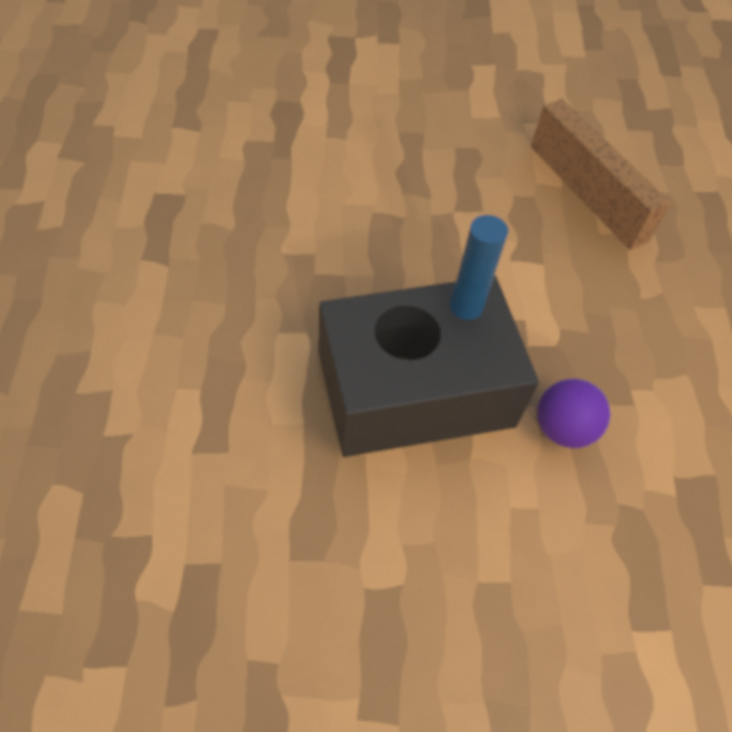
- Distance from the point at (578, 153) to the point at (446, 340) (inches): 8.3
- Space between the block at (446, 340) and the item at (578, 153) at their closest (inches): 5.1
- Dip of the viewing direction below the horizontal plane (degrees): 58
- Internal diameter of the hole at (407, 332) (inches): 1.5
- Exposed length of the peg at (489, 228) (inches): 2.5
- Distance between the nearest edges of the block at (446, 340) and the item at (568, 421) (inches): 0.3
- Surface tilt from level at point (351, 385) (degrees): 0
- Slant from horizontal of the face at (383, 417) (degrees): 90
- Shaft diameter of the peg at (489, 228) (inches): 0.7
